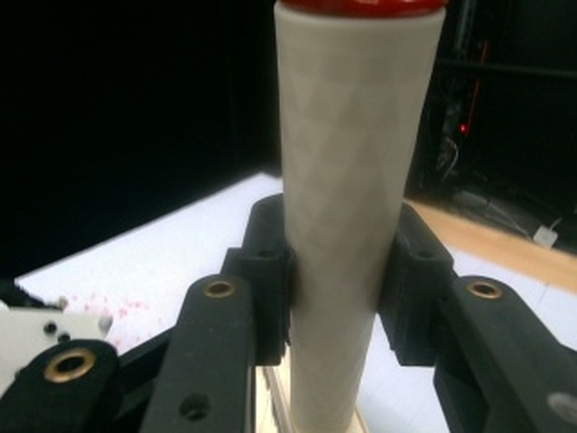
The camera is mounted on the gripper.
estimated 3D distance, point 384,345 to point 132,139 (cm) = 100.9
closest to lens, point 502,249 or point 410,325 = point 410,325
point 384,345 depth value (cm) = 31.1
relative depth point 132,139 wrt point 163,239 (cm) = 65.8
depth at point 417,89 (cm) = 6.2
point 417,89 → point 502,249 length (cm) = 44.7
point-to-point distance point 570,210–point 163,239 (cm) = 166.2
